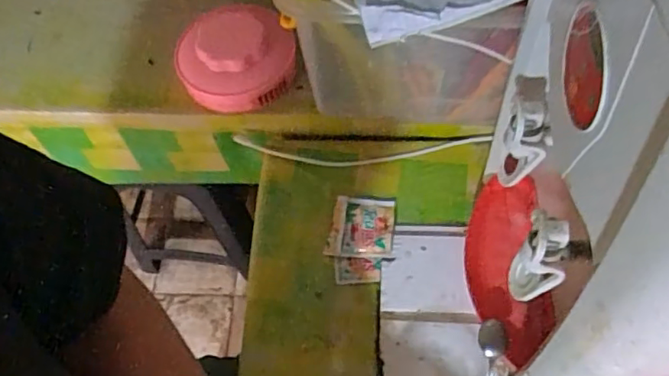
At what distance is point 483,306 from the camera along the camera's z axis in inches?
25.17

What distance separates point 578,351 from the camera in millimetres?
361

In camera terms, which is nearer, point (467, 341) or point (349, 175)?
point (467, 341)

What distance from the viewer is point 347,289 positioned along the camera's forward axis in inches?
25.77

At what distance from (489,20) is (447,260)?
0.892ft

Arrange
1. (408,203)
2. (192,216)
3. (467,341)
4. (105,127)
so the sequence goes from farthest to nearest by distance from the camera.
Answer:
(192,216)
(105,127)
(408,203)
(467,341)

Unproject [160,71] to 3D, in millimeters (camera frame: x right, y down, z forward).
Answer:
(-236, -158, 797)

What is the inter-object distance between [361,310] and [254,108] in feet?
0.928

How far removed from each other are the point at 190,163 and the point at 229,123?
5.04 inches

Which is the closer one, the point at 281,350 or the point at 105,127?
the point at 281,350

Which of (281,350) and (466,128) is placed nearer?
(281,350)

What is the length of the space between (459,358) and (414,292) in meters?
0.085

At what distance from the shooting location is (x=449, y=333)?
61.8 cm

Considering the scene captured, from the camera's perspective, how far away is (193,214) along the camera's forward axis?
5.001ft

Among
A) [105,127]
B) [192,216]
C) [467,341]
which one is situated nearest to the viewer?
[467,341]

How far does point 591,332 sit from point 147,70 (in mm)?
668

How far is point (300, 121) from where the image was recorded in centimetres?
74.3

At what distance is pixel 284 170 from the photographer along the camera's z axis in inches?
28.40

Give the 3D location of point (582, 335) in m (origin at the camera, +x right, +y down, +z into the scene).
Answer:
(0.147, 0.088, 0.346)

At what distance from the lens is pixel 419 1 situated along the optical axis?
525mm

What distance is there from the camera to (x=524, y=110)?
0.447 metres

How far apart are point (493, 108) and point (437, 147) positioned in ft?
0.314

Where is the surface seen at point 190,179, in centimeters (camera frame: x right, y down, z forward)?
(-22.1, -1.3, 90.0)
